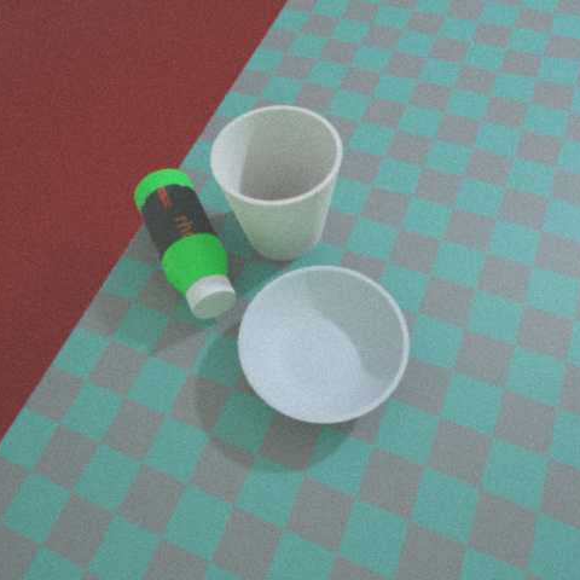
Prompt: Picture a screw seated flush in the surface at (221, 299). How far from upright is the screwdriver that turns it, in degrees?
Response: 90

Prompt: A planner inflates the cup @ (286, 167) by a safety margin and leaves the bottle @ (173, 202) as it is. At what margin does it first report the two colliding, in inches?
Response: 0.7

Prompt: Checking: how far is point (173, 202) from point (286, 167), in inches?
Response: 3.4

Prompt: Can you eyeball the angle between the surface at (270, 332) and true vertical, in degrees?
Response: 46

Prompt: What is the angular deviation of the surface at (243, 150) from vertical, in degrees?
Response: 9

